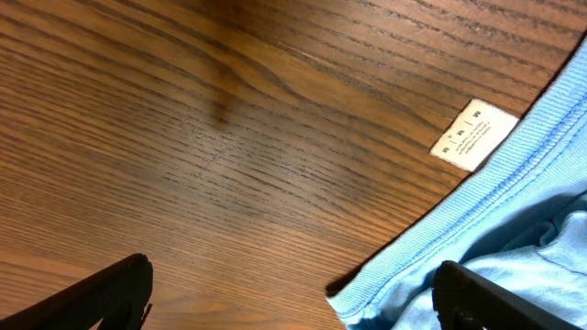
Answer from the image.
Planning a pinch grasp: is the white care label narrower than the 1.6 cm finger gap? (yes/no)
No
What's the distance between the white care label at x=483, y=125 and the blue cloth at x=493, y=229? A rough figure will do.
6 cm
